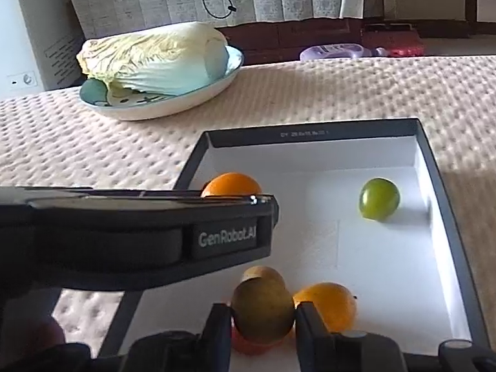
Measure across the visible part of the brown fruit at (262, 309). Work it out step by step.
True size ≈ 1.9 cm
Edge pixels: (262, 277), (262, 343)
Size in pixels = 343 - 277 = 66 px
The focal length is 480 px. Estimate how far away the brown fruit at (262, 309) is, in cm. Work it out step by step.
Distance from the camera = focal length * true size / size in pixels = 480 * 1.9 / 66 = 13.8 cm
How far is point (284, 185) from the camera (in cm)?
36.5
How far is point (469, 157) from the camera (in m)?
0.373
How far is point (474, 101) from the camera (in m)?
0.459
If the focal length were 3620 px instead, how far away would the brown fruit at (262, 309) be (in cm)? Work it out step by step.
Distance from the camera = focal length * true size / size in pixels = 3620 * 1.9 / 66 = 104.2 cm
